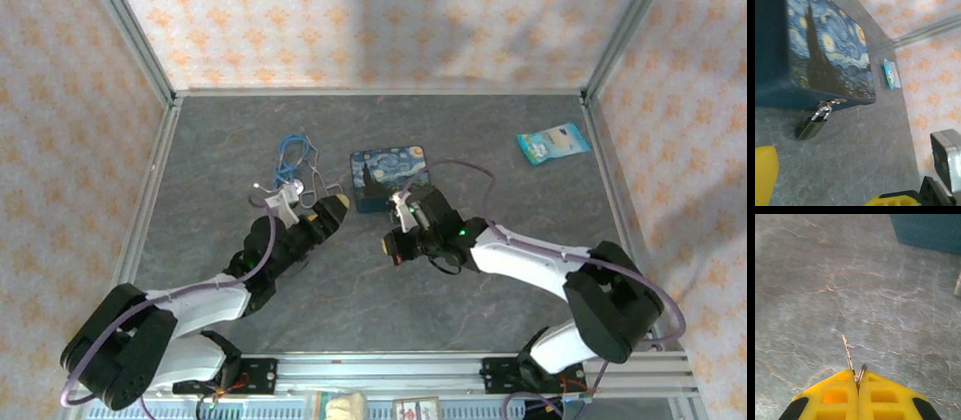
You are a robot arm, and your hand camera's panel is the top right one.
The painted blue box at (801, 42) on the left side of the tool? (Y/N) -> Y.
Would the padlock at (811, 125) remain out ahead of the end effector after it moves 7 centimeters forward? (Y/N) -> Y.
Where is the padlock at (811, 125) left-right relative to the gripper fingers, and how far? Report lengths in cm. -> Close to 7.1 centimeters left.
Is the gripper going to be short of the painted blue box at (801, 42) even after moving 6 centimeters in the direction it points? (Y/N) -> Y.
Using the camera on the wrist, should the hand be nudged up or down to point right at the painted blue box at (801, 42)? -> Up, toward the painted blue box at (801, 42).
